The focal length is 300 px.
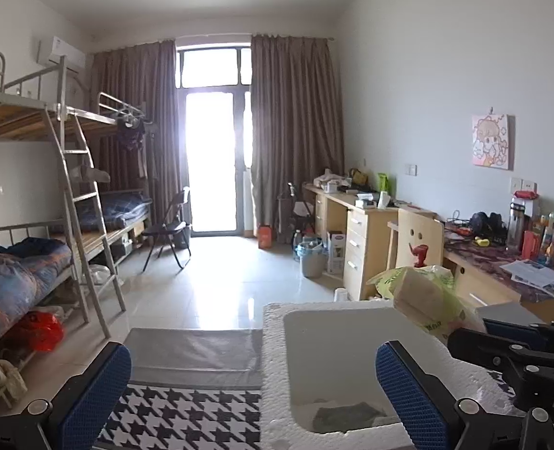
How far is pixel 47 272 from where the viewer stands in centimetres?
123.9

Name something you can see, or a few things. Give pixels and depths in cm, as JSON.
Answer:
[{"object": "pack", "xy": [424, 297], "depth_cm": 15.9}, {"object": "grey cloth", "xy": [347, 416], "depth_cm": 25.1}]

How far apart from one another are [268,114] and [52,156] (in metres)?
2.649

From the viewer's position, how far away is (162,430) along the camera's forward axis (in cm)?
27.5

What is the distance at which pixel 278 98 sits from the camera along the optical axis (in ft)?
11.731

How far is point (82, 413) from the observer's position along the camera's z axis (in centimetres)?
6.0

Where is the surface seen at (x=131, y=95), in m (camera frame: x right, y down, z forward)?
(-1.840, -1.747, 3.282)

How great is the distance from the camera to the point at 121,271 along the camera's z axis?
8.758 feet

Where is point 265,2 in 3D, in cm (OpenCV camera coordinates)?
(-7.3, -280.8, 295.5)

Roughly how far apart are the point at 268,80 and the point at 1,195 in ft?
10.735

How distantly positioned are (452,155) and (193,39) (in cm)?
341.9

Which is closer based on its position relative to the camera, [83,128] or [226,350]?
[226,350]

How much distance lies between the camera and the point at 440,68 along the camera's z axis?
1.647m

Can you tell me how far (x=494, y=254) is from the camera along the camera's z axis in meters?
0.980

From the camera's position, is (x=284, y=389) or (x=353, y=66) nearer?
(x=284, y=389)

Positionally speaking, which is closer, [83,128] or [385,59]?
[83,128]

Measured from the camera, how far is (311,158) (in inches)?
149.39

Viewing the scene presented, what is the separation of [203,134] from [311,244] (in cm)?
212.2
